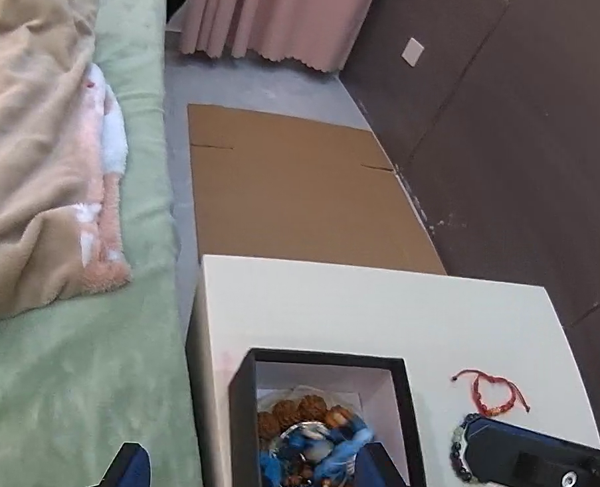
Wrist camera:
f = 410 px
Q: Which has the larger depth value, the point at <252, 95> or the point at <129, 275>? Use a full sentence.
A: Of the two, the point at <252, 95> and the point at <129, 275>, the farther is the point at <252, 95>.
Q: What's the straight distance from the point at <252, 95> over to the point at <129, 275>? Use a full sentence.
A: Taking depth into account, the point at <252, 95> and the point at <129, 275> are 1.29 m apart.
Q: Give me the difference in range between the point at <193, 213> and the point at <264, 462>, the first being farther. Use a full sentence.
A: The depth of the point at <193, 213> exceeds that of the point at <264, 462> by 0.76 m.
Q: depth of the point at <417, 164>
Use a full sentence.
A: The point at <417, 164> is at a depth of 1.29 m.
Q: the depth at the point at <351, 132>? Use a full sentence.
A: Seen from the camera, the point at <351, 132> lies at a depth of 1.48 m.
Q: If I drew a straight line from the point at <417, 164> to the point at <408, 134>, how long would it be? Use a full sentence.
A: The real-world distance between the point at <417, 164> and the point at <408, 134> is approximately 0.13 m.
